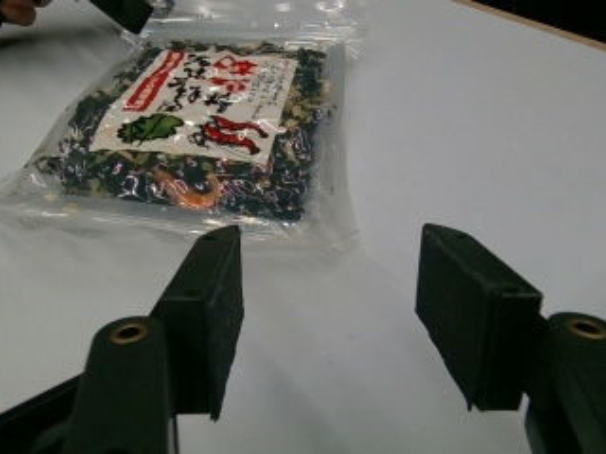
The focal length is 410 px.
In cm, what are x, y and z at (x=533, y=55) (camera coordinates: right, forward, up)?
(19.1, 34.2, 14.2)

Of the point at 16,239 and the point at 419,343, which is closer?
the point at 419,343

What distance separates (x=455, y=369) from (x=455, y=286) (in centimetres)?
1.7

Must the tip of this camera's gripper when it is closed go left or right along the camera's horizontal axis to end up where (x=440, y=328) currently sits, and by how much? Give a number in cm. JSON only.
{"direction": "right", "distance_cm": 2.3}

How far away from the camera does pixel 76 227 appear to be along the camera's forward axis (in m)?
0.20

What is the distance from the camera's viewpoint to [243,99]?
0.25 m

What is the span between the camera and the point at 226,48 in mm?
299

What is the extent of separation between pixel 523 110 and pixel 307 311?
219mm

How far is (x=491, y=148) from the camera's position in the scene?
0.819ft

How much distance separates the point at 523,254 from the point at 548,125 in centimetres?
12.4

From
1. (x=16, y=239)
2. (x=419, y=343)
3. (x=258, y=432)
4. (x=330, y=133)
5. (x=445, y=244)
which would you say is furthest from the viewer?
(x=330, y=133)

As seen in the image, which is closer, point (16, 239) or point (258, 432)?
point (258, 432)

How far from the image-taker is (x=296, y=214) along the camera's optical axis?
19.6 cm

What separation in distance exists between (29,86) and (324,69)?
0.695 feet

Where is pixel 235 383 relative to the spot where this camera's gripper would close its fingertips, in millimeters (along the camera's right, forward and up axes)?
(-31, 34, -50)

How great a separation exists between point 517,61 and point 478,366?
33.5 cm

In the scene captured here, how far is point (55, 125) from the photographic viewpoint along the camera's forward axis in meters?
0.24

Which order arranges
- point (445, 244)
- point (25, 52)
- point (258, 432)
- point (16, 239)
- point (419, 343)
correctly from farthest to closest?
point (25, 52) > point (16, 239) > point (419, 343) > point (258, 432) > point (445, 244)

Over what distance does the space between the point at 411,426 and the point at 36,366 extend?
0.446 feet

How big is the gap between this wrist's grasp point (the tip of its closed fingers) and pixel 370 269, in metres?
0.08

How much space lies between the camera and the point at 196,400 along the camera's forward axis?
0.238 ft

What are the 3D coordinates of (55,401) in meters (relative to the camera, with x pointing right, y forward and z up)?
(-0.038, 0.062, -0.027)

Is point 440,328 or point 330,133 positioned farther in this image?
point 330,133

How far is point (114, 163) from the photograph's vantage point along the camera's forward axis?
0.21 metres

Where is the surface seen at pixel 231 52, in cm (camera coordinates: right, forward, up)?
(-5.1, 29.3, 12.6)

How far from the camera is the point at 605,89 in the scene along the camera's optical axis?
303 millimetres

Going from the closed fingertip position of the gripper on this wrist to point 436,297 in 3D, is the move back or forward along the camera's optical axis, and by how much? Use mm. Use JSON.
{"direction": "back", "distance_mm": 21}
